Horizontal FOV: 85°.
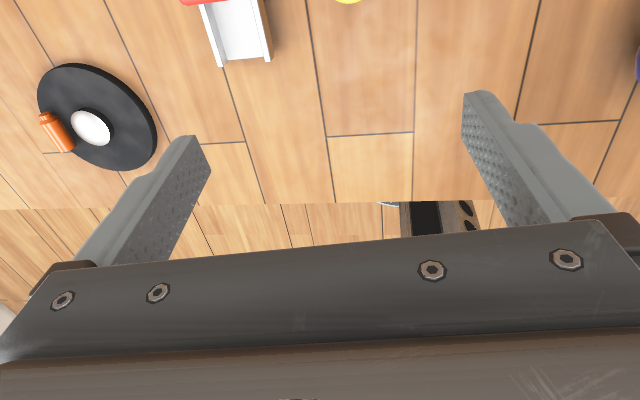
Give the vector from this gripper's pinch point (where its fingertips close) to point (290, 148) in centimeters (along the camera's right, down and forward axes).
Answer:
(-4.5, -4.7, 36.3)

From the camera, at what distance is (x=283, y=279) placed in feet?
0.209

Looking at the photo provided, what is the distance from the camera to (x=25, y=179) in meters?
0.633

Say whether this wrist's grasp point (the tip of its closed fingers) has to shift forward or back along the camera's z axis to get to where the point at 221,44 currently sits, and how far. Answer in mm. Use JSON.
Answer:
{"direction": "forward", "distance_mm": 254}

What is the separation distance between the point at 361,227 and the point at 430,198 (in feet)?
4.382

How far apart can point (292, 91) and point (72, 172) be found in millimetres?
427

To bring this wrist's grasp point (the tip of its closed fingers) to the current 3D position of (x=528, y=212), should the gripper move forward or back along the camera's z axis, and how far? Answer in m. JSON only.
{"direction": "back", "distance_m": 0.061}

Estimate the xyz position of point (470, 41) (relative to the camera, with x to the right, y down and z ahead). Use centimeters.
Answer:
(16.7, -17.6, 39.1)

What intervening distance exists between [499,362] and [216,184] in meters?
0.568

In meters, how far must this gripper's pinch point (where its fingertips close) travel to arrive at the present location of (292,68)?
0.320

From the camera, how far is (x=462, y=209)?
1.005 meters

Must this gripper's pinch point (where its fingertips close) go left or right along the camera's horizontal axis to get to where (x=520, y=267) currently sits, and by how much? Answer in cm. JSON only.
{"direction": "right", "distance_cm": 3.0}

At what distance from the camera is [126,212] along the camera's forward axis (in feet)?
0.370

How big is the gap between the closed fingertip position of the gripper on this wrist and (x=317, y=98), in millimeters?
325

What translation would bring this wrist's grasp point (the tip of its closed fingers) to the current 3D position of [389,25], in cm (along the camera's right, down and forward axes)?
(7.5, -16.6, 24.1)

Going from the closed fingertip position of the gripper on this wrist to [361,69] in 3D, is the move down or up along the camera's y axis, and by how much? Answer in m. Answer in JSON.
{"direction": "up", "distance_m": 0.131}

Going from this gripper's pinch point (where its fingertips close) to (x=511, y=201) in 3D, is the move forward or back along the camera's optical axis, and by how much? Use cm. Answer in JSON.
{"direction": "back", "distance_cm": 5.1}

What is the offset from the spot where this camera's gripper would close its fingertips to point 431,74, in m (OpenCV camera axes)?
(0.130, -0.122, 0.269)

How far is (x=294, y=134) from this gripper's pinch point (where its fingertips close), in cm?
35.5

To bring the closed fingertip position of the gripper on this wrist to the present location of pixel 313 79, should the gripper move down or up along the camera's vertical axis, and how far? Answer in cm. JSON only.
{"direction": "up", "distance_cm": 12.4}
